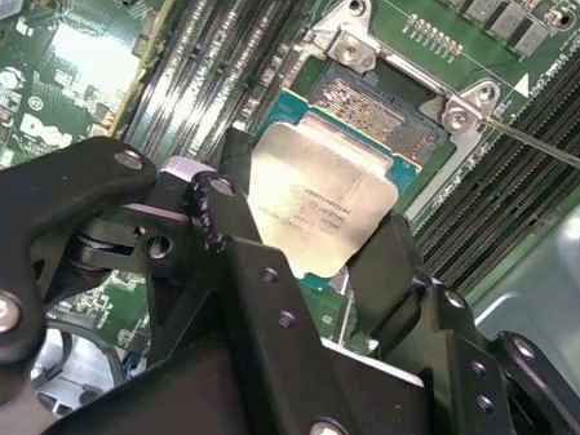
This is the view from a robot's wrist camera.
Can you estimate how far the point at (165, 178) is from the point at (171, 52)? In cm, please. Roughly 7.8 cm
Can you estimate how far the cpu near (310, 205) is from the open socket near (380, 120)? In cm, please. Roughly 5.8 cm
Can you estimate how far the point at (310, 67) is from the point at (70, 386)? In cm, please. Roughly 22.6 cm
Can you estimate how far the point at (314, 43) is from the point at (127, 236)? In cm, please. Roughly 10.5 cm
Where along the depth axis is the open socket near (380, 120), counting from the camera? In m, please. Roughly 0.186 m
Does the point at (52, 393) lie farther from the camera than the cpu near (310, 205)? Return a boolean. True
